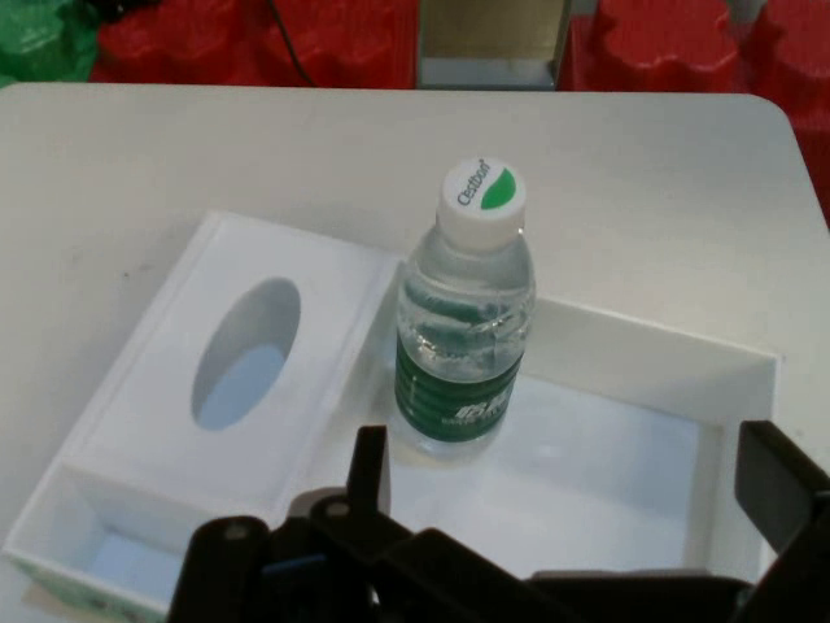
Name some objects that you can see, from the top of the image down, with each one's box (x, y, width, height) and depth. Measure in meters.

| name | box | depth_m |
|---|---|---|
| red plastic block | [92, 0, 326, 88] | 0.709 |
| red plastic block | [563, 0, 176, 92] | 0.698 |
| green plastic block | [0, 0, 97, 86] | 0.725 |
| red plastic block | [743, 0, 87, 223] | 0.699 |
| clear plastic water bottle | [396, 157, 140, 301] | 0.309 |
| white tissue box organizer | [4, 214, 774, 409] | 0.451 |

